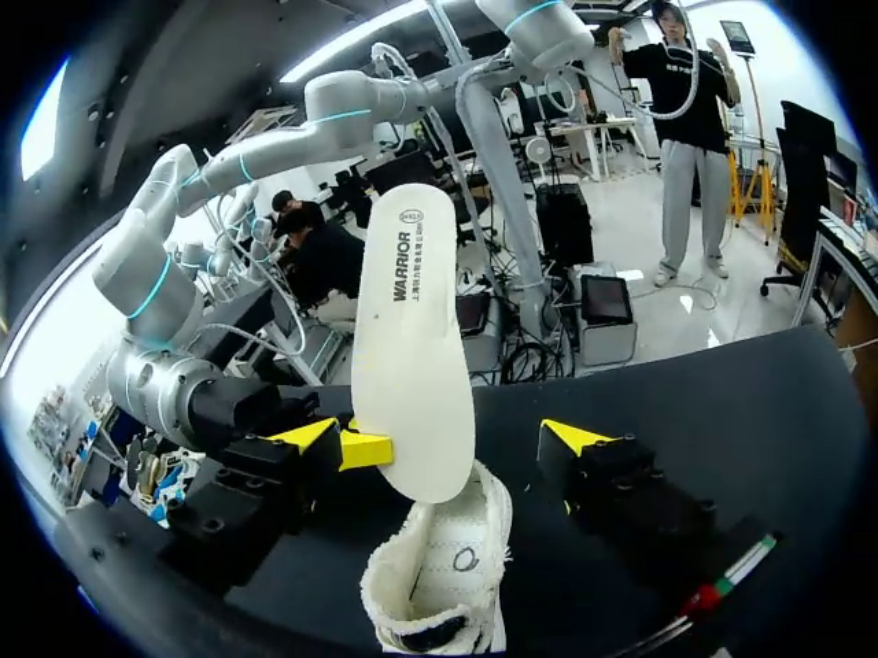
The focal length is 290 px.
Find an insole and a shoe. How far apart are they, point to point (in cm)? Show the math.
Insole: at (409, 377), depth ≈ 19.4 cm
Shoe: at (663, 277), depth ≈ 136.0 cm
Gap across the image ≈ 139.0 cm
Depth gap = 136.0 − 19.4 = 116.6 cm
Total distance = √(gap across the image² + depth gap²) = √(139.0² + 116.6²) = 181.4 cm
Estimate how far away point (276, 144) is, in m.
0.416
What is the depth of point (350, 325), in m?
1.762
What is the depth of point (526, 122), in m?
0.790
